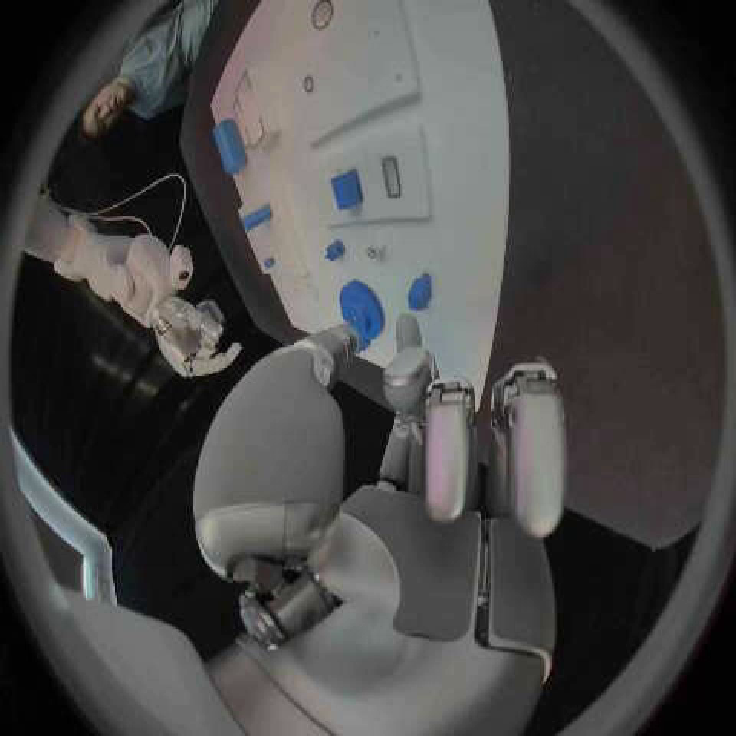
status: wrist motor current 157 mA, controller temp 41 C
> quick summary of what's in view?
A grey robot hand reaches toward blue parts on a white work surface, with another robotic arm and hand to the left and part of a person at the upper left.
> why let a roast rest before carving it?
Resting lets the juices settle so less runs out when you slice it.
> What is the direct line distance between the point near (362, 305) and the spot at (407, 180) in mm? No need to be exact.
The distance separating the point near (362, 305) and the spot at (407, 180) is roughly 114 millimeters.
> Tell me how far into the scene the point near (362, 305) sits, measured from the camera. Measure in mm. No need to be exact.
The point near (362, 305) sits 215 millimeters from the camera.
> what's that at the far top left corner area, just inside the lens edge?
A person's hand and sleeved arm
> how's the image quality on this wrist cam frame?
It's soft and a bit grainy, with dark vignetting around the round fisheye edge.
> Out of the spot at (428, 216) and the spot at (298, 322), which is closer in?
Measured from the camera, the closer of the spot at (428, 216) and the spot at (298, 322) is the spot at (428, 216).
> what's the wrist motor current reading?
157 mA
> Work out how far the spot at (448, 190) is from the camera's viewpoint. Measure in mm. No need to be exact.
Relative to the camera, the spot at (448, 190) sits at a depth of 113 millimeters.
